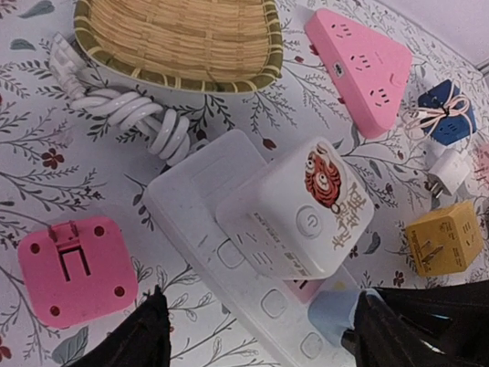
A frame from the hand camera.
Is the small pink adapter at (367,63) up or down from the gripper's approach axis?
Move up.
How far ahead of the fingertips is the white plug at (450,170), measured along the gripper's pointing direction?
Something like 22.4 centimeters.
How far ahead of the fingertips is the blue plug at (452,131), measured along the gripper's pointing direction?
Something like 27.9 centimeters.
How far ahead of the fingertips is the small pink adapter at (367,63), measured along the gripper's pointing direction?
Something like 25.6 centimeters.
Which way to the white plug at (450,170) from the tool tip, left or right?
It's right for the white plug at (450,170).
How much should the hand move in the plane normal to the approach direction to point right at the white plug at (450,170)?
Shift 22.4 centimeters right and 6.9 centimeters down.
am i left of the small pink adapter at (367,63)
Yep.
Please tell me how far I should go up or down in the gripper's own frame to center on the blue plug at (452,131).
Shift 4.0 centimeters down.
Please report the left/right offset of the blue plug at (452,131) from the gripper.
Maybe 25.3 centimeters right.
